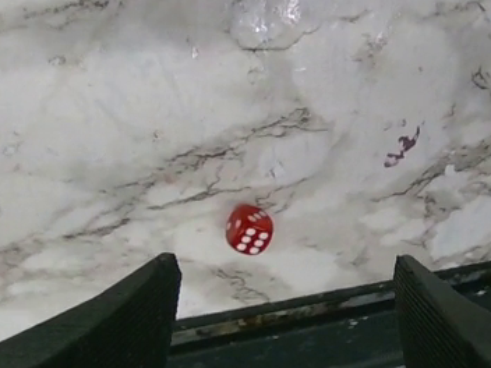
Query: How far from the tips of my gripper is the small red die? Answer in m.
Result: 0.109 m
